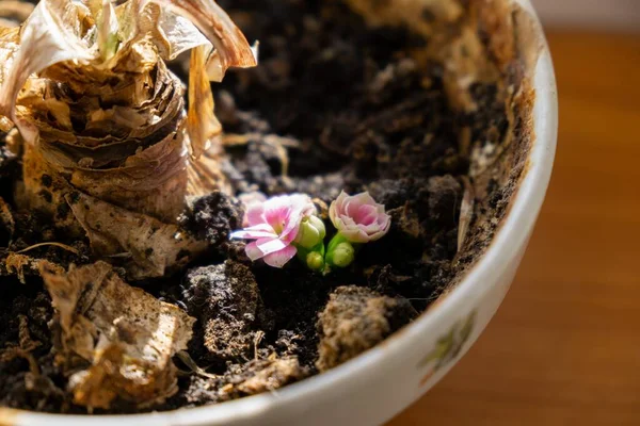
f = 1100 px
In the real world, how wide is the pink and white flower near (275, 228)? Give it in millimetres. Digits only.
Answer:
17
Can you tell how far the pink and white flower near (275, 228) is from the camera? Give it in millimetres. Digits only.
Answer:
226
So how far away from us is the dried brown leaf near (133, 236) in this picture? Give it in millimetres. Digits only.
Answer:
221
